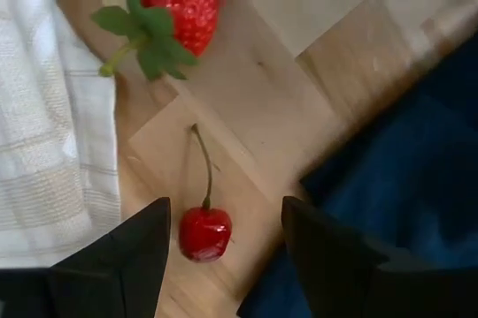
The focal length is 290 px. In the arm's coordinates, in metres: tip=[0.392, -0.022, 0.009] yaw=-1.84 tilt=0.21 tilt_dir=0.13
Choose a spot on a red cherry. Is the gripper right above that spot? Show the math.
Red cherry: at (204, 231)
Going straight down, the gripper lands at: (230, 195)
Offset right in the image ≈ -0.010 m
Offset up in the image ≈ -0.011 m
Image right, in the arm's axes = (cos(yaw), sin(yaw)) = (cos(-1.84), sin(-1.84)) = (-0.266, -0.964)
Image up, in the arm's axes = (-sin(yaw), cos(yaw)) = (0.964, -0.266)
Move = offset right × image right + offset up × image up = -0.010 × (-0.266, -0.964) + (-0.011) × (0.964, -0.266) = (-0.008, 0.013) m
New position = tip + move = (0.392, -0.022) + (-0.008, 0.013) = (0.384, -0.009) m
Length of the move = √((-0.008)² + 0.013²) = 0.015 m
Lined up (within 0.02 m)? 0.015 < 0.02, so yes
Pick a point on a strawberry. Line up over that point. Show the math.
Strawberry: at (179, 18)
Going straight down, the gripper lands at: (230, 195)
Offset right in the image ≈ -0.016 m
Offset up in the image ≈ 0.063 m
Image right, in the arm's axes = (cos(yaw), sin(yaw)) = (cos(-1.84), sin(-1.84)) = (-0.266, -0.964)
Image up, in the arm's axes = (-sin(yaw), cos(yaw)) = (0.964, -0.266)
Move = offset right × image right + offset up × image up = -0.016 × (-0.266, -0.964) + 0.063 × (0.964, -0.266) = (0.065, -0.001) m
New position = tip + move = (0.392, -0.022) + (0.065, -0.001) = (0.457, -0.023) m
Length of the move = √(0.065² + (-0.001)²) = 0.065 m
Lined up to begin with (within 0.02 m)? 0.065 ≥ 0.02, so no
